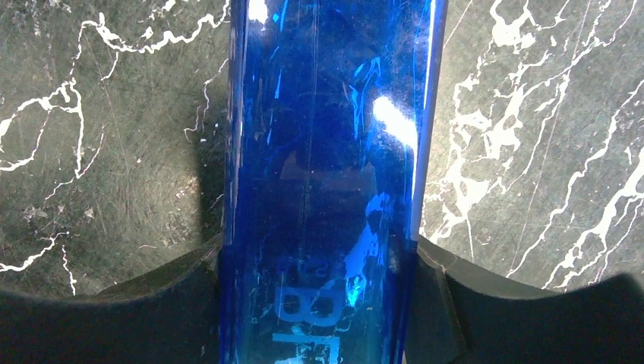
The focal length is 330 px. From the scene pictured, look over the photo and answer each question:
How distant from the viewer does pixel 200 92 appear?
0.145 m

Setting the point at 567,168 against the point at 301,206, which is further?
the point at 567,168

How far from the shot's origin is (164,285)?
77mm

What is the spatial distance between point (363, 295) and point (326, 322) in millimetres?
14

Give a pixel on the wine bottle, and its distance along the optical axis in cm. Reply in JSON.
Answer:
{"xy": [326, 152], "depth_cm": 9.8}

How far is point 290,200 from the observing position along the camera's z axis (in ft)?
0.326

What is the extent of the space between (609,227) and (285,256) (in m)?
0.219

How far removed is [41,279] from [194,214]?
7.5 cm

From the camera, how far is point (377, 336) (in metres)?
0.104

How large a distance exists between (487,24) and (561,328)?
0.160 m

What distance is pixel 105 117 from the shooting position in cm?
14.0

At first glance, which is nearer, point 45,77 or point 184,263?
point 184,263

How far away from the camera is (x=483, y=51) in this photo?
165 millimetres

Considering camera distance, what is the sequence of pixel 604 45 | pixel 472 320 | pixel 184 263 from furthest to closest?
pixel 604 45, pixel 184 263, pixel 472 320

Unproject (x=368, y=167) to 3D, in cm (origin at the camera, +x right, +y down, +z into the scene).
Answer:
(1.4, -0.5, 9.9)

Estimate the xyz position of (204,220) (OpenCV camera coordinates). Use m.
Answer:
(-0.057, 0.017, 0.158)

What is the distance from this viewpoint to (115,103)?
14.0cm

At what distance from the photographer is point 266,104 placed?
0.319 feet
